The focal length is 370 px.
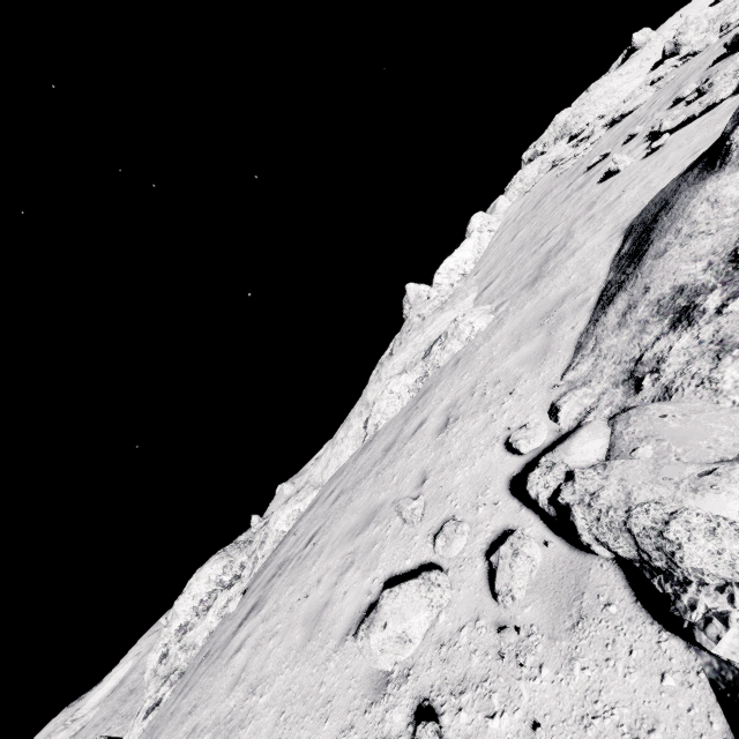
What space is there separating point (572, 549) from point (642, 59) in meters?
84.5

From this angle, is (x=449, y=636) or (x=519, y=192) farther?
(x=519, y=192)

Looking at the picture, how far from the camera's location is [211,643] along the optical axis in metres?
9.93

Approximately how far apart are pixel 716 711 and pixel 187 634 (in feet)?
49.8

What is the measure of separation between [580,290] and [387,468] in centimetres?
537

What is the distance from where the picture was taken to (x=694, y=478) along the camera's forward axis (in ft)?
8.73

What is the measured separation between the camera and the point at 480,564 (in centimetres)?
412

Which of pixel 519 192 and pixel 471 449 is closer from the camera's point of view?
pixel 471 449

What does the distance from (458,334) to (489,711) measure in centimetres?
876

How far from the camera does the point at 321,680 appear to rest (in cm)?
467

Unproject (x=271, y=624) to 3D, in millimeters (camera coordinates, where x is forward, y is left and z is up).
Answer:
(6988, 1845, -4815)

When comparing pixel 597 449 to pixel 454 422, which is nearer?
pixel 597 449

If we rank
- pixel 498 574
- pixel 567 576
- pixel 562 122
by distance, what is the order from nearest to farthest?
pixel 567 576 → pixel 498 574 → pixel 562 122

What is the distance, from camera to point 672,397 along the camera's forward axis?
3.56 meters

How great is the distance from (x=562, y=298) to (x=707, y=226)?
3049mm

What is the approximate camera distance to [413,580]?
13.6 ft

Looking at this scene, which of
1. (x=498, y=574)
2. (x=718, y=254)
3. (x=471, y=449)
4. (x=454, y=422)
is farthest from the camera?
(x=454, y=422)

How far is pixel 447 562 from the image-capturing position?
4500 mm

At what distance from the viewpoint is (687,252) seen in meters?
4.65

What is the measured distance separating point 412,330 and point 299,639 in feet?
48.7

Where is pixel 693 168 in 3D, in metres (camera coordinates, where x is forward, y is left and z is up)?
(6.20, -5.44, 3.38)

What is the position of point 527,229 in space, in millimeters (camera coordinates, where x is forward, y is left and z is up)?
(16453, -7018, 6247)

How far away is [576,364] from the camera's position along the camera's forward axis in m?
5.47
